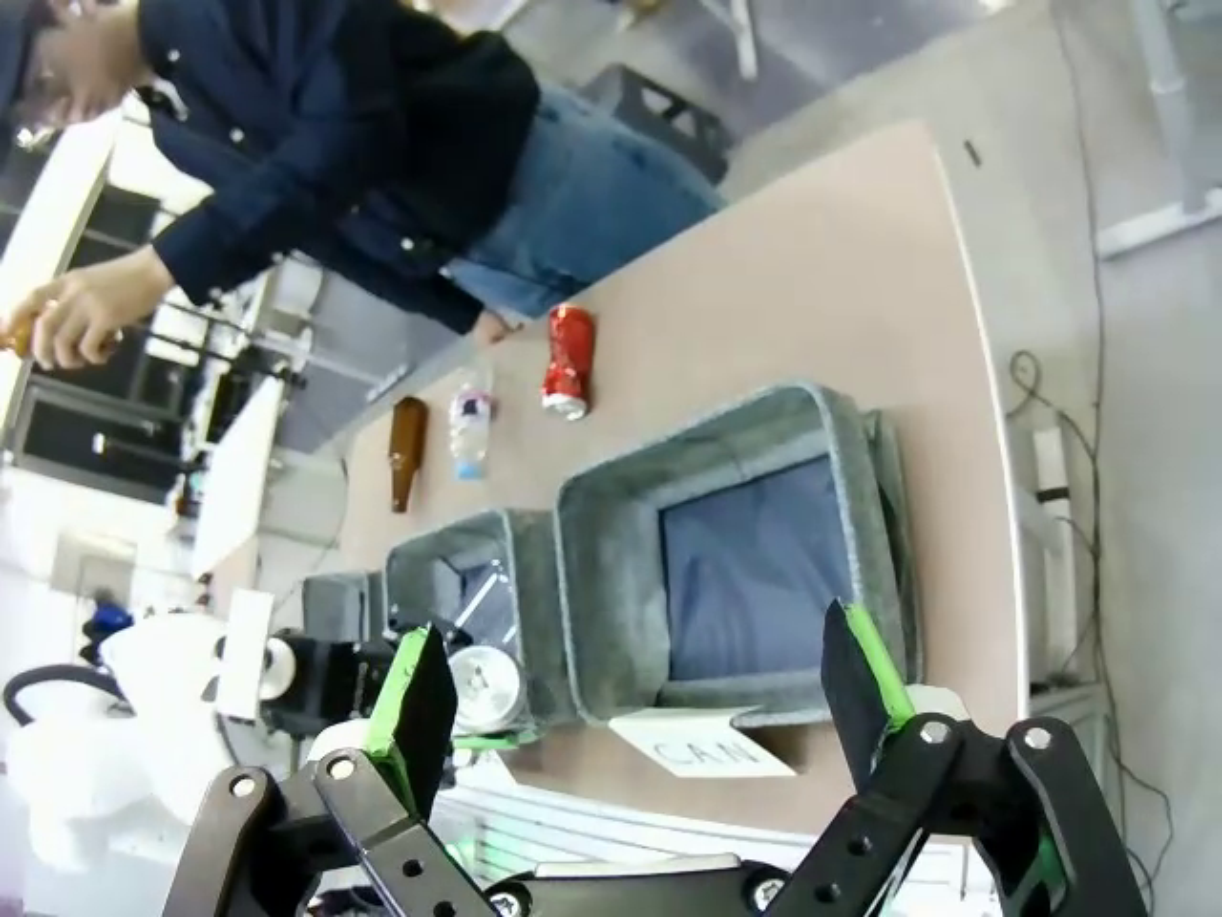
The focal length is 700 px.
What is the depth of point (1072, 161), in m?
1.22
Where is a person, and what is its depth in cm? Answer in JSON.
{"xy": [344, 134], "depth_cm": 62.3}
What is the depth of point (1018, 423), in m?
1.25
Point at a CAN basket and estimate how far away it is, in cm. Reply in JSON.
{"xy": [611, 574], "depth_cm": 64.0}
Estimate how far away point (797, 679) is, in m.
0.51
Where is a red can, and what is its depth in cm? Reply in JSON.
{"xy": [566, 360], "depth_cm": 78.9}
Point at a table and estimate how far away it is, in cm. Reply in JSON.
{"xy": [821, 306], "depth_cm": 58.4}
